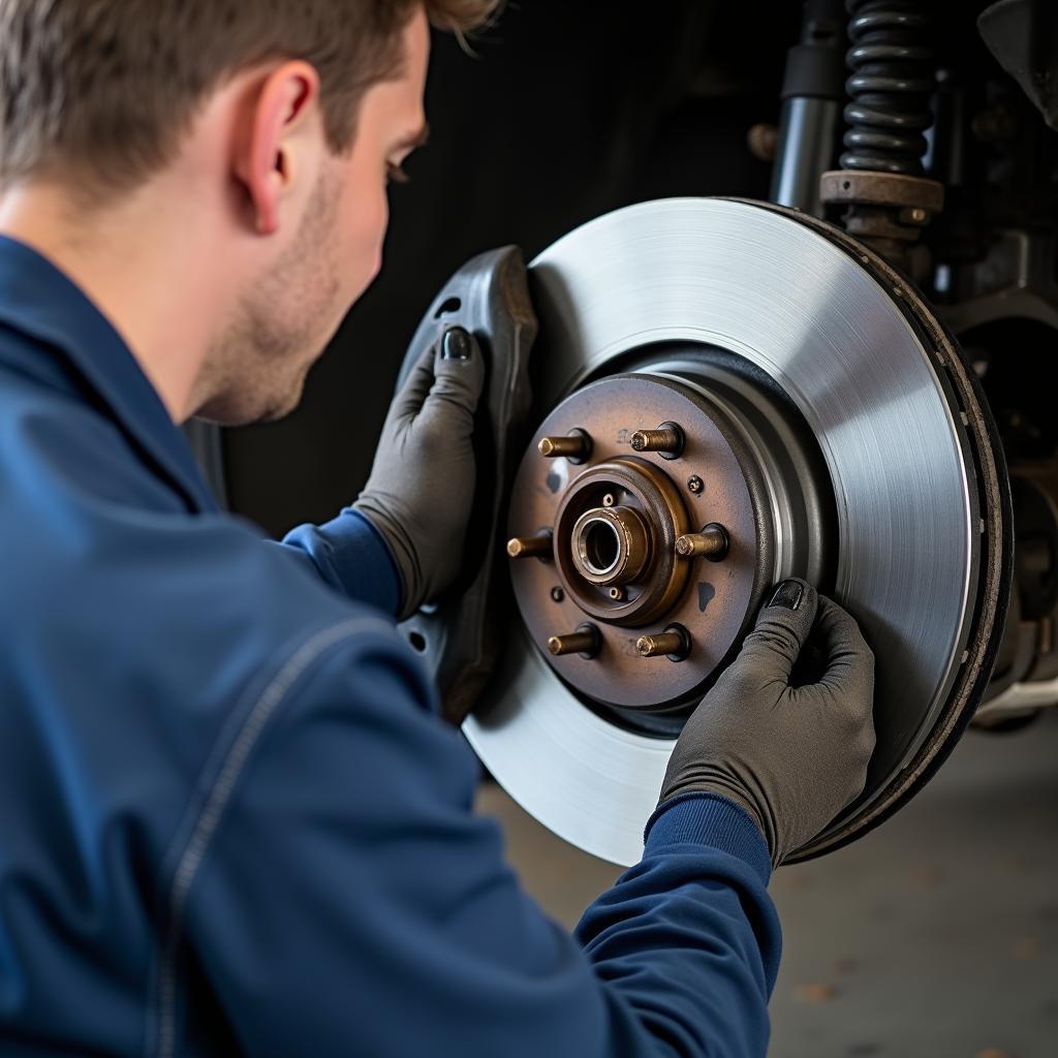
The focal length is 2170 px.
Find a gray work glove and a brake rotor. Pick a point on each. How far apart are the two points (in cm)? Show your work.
Gray work glove: pixel (428, 469), depth ≈ 111.7 cm
Brake rotor: pixel (728, 500), depth ≈ 96.9 cm
Gap in the image plane ≈ 14.2 cm
Depth gap = 111.7 - 96.9 = 14.8 cm
Straight-line distance = sqrt(gap in the image plane^2 + depth gap^2) = sqrt(14.2^2 + 14.8^2) = 20.5 cm
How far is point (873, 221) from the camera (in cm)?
105.6
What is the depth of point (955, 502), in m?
0.919
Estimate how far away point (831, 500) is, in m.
0.981
